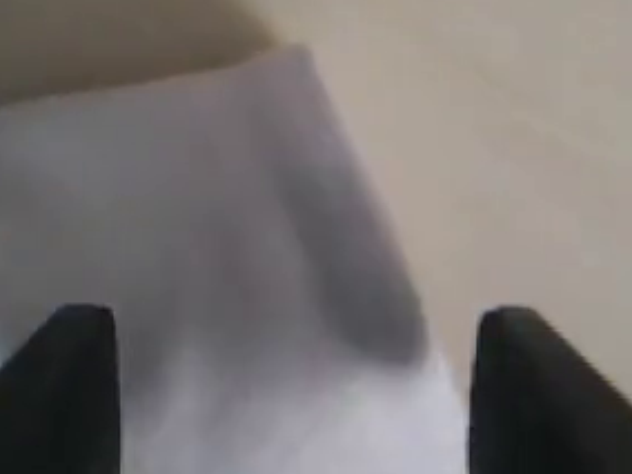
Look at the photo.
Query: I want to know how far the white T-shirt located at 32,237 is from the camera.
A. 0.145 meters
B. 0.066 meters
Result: A.
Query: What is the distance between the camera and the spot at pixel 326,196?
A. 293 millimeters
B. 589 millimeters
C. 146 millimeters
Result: C.
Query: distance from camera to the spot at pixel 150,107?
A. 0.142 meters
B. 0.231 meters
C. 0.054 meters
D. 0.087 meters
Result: A.
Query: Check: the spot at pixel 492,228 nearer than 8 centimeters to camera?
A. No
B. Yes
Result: A.
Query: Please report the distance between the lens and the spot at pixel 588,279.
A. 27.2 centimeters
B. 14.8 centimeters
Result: B.
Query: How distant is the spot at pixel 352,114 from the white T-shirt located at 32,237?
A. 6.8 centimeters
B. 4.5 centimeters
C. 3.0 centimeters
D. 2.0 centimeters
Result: B.
